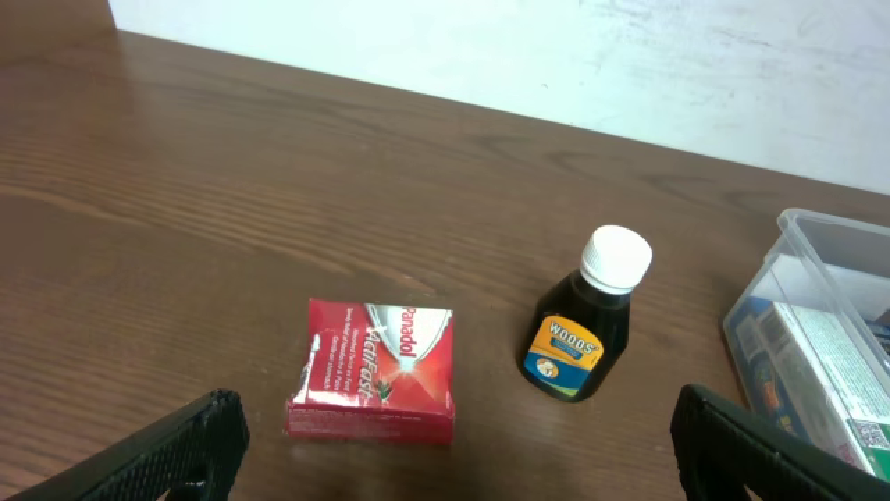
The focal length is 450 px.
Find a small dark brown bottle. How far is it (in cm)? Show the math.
Position in the image: (573, 348)
Opposite edges: (554, 288), (627, 337)
Apparent size = sqrt((627 - 554)^2 + (337 - 288)^2) = 88 px
True size ≈ 4.6 cm
Depth = focal length * true size / apparent size = 450 * 4.6 / 88 = 23.5 cm
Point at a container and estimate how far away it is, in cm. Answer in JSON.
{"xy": [804, 320], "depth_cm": 27.4}
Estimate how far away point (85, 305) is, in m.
0.279
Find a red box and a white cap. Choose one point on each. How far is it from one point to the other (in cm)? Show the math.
Red box: pixel (376, 382), depth ≈ 23.3 cm
White cap: pixel (616, 258), depth ≈ 21.4 cm
Difference in the image plane ≈ 13.4 cm
Depth difference = 23.3 - 21.4 = 1.9 cm
Distance = sqrt(difference in the image plane^2 + depth difference^2) = sqrt(13.4^2 + 1.9^2) = 13.5 cm
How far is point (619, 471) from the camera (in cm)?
25.1
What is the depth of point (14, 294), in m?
0.277
